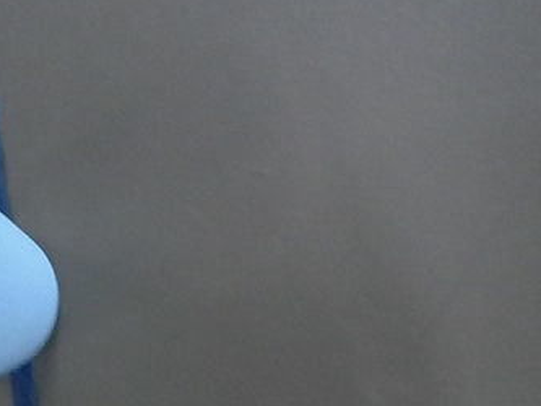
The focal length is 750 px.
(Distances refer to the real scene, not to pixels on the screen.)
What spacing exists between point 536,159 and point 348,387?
0.112 metres

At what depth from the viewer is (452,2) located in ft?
1.006

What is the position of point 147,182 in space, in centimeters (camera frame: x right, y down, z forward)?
(-4.9, -0.8, 30.0)

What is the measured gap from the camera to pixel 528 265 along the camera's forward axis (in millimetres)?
285

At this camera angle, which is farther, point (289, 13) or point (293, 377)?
point (289, 13)

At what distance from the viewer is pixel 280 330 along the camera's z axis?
0.284 meters

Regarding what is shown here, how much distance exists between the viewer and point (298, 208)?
0.293 m

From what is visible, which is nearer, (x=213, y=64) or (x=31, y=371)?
(x=31, y=371)

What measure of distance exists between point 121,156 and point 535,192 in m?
0.161

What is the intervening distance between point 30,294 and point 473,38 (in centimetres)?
19.5

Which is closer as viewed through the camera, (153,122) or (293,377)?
(293,377)

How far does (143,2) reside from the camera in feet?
1.034

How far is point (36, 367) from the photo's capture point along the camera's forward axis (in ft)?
0.945

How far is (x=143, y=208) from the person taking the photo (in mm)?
298

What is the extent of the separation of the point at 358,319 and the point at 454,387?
0.140ft

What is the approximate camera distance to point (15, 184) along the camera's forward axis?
0.996ft

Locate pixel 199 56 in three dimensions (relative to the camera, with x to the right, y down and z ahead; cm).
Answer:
(-2.9, -6.0, 30.9)

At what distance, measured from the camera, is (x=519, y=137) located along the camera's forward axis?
0.966 feet

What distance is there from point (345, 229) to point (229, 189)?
0.157 ft

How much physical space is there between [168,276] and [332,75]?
10.3 centimetres

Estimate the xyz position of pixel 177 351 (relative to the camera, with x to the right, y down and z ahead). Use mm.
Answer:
(-36, 57, 285)
